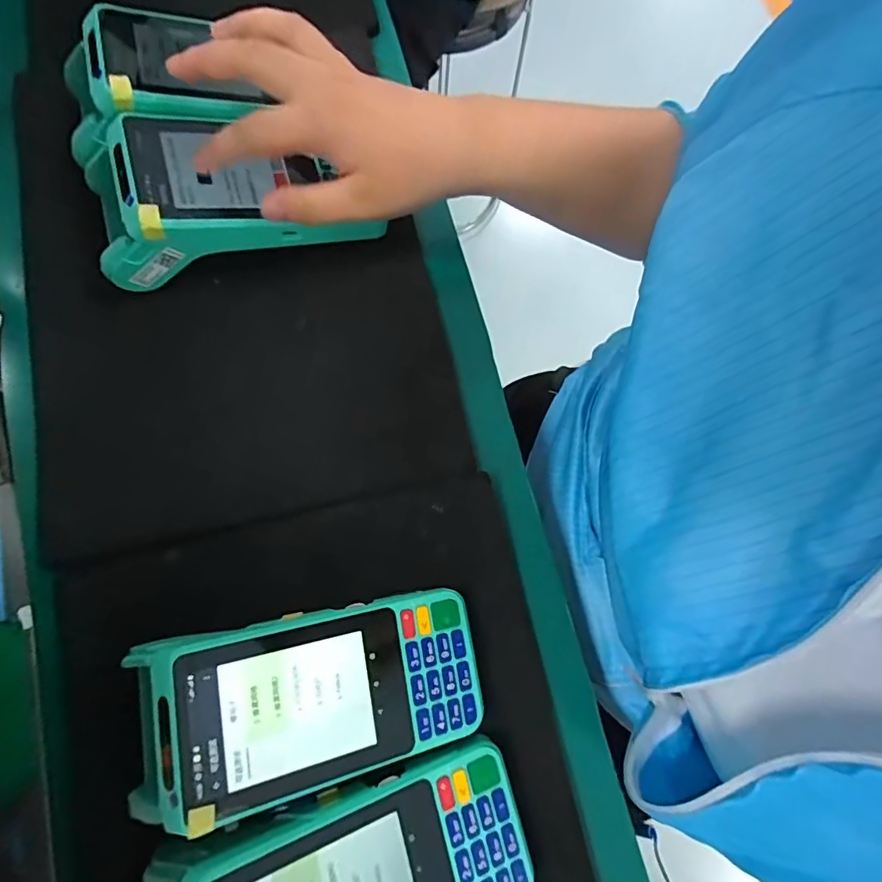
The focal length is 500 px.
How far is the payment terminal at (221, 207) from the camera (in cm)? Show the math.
Opposite edges: (114, 285), (384, 221)
Actual size ≈ 16.4 cm
Size in the image = √((384 − 114)² + (285 − 221)²) = 277 px
Depth = focal length × actual size / size in the image = 500 × 16.4 / 277 = 29.6 cm
